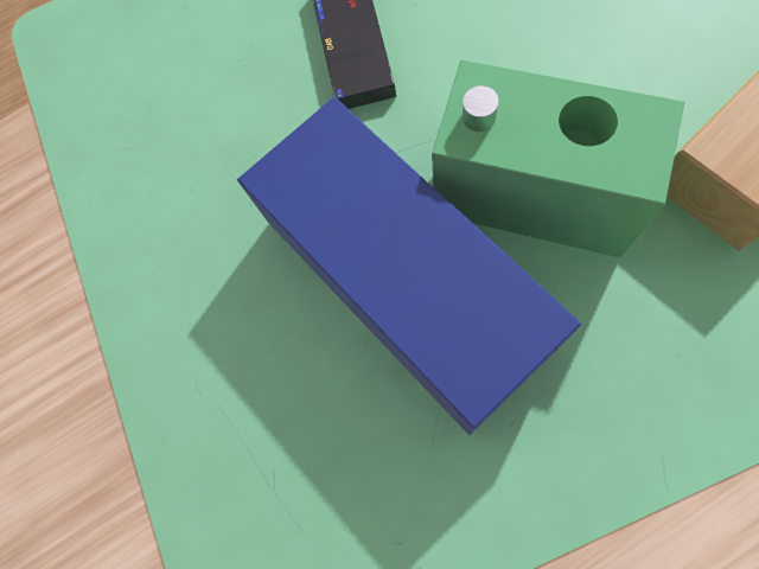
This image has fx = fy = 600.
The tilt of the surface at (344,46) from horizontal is 0°.
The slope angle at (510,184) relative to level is 90°.
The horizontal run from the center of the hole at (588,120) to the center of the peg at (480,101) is 45mm.
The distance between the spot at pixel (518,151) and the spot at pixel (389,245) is 67mm.
